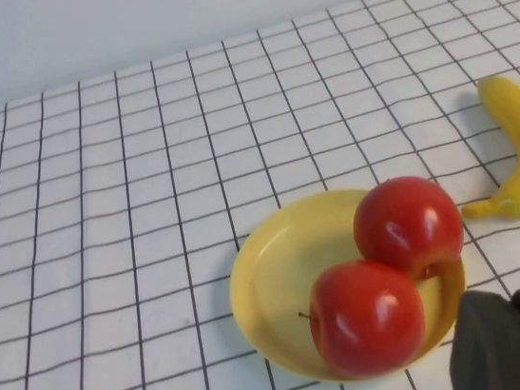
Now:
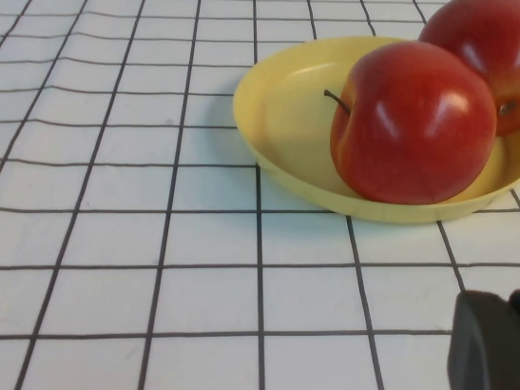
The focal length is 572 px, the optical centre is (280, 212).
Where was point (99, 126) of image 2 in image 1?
[137, 344]
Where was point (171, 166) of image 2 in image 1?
[201, 369]
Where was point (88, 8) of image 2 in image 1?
[87, 212]
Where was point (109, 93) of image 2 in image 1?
[134, 305]
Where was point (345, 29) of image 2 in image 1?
[295, 172]
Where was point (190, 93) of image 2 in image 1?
[194, 285]
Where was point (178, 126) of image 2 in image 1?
[195, 325]
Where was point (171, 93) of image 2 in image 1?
[180, 290]
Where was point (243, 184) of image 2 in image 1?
[257, 369]
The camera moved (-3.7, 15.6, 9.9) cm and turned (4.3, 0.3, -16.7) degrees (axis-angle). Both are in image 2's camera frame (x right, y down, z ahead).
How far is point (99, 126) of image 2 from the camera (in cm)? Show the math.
Match in image 1: (137, 344)
Lens distortion: small
With the camera's turn undone = (137, 344) rotated by (-4.3, -0.3, 16.7) degrees = (93, 341)
Parallax in y = 341 − 126 = 215 px
Pixels from centre = 341 − 212 = 129 px
Depth = (focal length × move down − pixels from centre × move ahead) / parallax = (572 × 15.6 − 129 × 9.9) / 215 = (8923.2 − 1277.1) / 215 = 7646.1 / 215 = 35.6 cm
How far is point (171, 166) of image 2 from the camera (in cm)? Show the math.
Match in image 1: (201, 369)
Lens distortion: small
With the camera's turn undone = (201, 369) rotated by (-4.3, -0.3, 16.7) degrees = (147, 385)
Parallax in y = 385 − 166 = 219 px
Pixels from centre = 385 − 212 = 173 px
Depth = (focal length × move down − pixels from centre × move ahead) / parallax = (572 × 15.6 − 173 × 9.9) / 219 = (8923.2 − 1712.7) / 219 = 7210.5 / 219 = 32.9 cm
